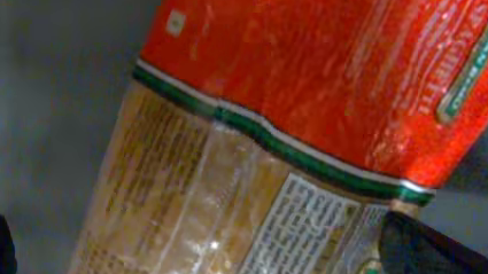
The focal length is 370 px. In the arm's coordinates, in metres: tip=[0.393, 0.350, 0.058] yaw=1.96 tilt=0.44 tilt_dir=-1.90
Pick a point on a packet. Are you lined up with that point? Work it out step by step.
Packet: at (347, 40)
Where the gripper would land: (207, 217)
Offset right in the image ~ 0.033 m
Offset up in the image ~ 0.049 m
Image right, in the arm's axes = (cos(yaw), sin(yaw)) = (cos(1.96), sin(1.96)) = (-0.379, 0.925)
Image up, in the arm's axes = (-sin(yaw), cos(yaw)) = (-0.925, -0.379)
Move = offset right * image right + offset up * image up = 0.033 * (-0.379, 0.925) + 0.049 * (-0.925, -0.379) = (-0.058, 0.012) m
New position = tip + move = (0.393, 0.350) + (-0.058, 0.012) = (0.335, 0.362) m
Length of the move = sqrt((-0.058)**2 + 0.012**2) = 0.059 m
Lined up (within 0.02 m)? 0.059 >= 0.02, so no
